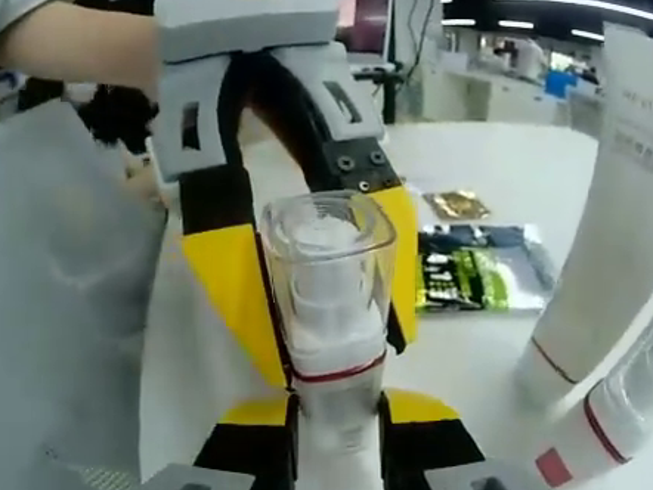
Q1. For a 0.5 inches opening, is the small white bottle at 330,241 narrow enough?
A1. no

Q2. From where this photo was taken, how far away is the small white bottle at 330,241? I need it in inches. Reply in plain English.
A2. Roughly 2.7 inches.

